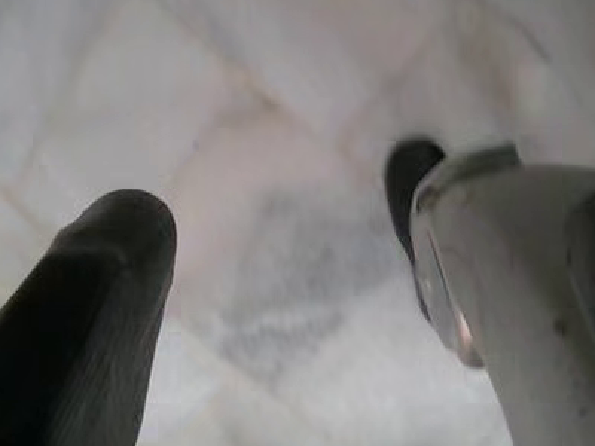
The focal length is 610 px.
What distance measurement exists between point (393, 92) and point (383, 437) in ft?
1.13

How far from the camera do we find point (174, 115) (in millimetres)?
587

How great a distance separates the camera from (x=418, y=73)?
0.55 m

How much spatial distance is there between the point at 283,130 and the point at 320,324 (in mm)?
195

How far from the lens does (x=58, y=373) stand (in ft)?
0.21

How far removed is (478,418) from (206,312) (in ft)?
0.96

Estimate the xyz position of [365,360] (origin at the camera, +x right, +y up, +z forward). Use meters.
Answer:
(0.068, -0.136, 0.610)

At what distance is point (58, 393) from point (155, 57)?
1.834 feet

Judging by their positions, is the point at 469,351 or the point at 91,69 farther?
the point at 91,69

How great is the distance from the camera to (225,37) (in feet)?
1.86

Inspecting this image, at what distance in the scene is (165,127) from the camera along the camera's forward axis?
1.937 ft

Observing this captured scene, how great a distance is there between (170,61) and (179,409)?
349 mm

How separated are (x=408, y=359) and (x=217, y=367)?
191 millimetres

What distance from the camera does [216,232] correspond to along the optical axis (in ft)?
1.97

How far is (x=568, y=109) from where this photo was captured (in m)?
0.55

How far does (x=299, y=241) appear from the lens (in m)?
0.59

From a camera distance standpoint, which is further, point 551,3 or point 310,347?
point 310,347

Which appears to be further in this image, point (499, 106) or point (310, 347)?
point (310, 347)

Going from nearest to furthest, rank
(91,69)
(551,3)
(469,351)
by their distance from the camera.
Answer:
(469,351) < (551,3) < (91,69)

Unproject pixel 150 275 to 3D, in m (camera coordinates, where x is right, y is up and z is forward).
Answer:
(-0.021, -0.007, 0.088)

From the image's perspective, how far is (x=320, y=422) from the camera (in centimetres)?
62.6

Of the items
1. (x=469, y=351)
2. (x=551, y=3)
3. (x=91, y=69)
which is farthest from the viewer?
(x=91, y=69)

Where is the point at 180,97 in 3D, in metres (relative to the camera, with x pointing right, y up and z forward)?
(-0.111, 0.121, 0.583)
